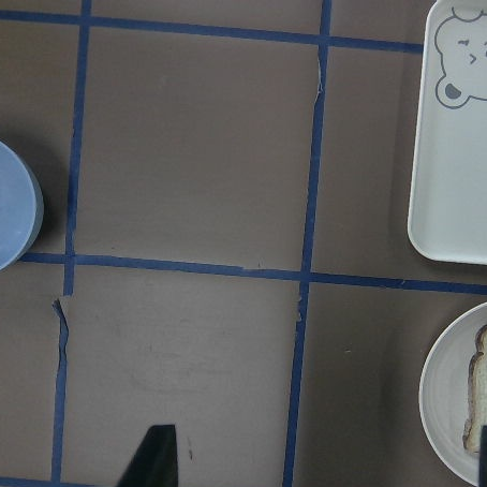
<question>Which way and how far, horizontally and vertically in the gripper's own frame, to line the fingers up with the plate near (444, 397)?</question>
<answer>Shift 14.8 centimetres to the right and 11.9 centimetres down.</answer>
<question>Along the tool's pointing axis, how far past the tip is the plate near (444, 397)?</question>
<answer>33.3 centimetres along the approach axis.</answer>
